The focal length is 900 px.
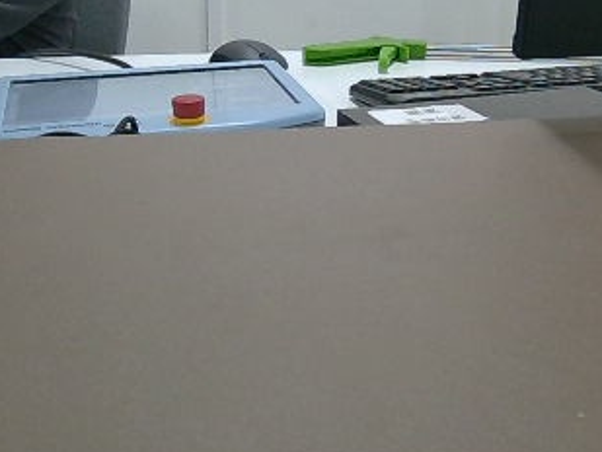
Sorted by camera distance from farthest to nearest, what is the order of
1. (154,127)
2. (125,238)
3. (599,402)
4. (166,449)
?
(154,127), (125,238), (599,402), (166,449)

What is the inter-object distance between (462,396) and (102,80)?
2.351 ft

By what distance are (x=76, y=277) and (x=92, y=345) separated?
50 millimetres

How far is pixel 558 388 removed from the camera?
27.1 centimetres

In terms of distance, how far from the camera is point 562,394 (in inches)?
10.58

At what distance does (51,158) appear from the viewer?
459mm

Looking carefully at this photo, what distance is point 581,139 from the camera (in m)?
0.50

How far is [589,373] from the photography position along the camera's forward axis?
0.915 ft

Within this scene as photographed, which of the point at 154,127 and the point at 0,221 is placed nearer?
the point at 0,221

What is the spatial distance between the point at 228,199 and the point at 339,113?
0.919ft

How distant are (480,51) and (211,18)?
1333mm

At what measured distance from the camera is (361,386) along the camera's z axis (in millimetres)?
271

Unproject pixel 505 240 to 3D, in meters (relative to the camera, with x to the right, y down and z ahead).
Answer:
(0.084, 0.006, 0.372)

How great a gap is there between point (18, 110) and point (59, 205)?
0.45 m

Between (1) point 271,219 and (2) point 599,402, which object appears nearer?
(2) point 599,402

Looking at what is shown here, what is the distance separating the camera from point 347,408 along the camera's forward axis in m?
0.26

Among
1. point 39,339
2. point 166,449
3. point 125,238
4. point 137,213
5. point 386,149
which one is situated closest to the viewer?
point 166,449

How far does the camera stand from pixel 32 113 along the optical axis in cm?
79.7

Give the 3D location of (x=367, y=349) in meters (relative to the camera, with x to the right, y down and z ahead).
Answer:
(0.021, 0.039, 0.291)

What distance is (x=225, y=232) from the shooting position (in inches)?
14.79

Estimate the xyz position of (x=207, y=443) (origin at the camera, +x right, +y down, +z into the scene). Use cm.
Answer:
(-2.5, 5.8, 24.6)

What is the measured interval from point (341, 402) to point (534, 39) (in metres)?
0.36

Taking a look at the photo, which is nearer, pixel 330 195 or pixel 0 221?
pixel 0 221
